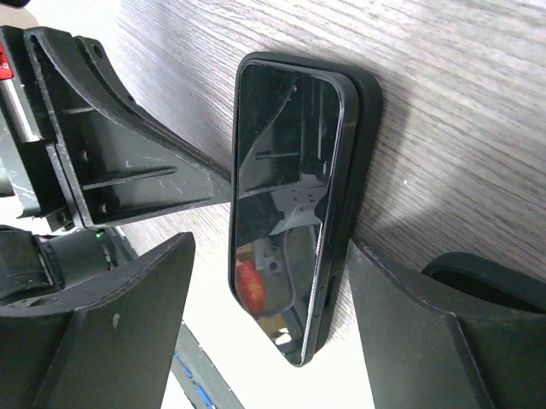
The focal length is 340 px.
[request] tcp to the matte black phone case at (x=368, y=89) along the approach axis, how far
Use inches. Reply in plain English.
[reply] 1 in in the pointing direction.
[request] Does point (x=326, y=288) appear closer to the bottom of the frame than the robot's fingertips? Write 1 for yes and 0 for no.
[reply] 1.
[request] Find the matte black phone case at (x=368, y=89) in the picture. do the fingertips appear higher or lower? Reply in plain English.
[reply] In the picture, the fingertips appear lower than the matte black phone case at (x=368, y=89).
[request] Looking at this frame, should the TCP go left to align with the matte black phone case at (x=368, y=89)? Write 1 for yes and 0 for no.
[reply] 0
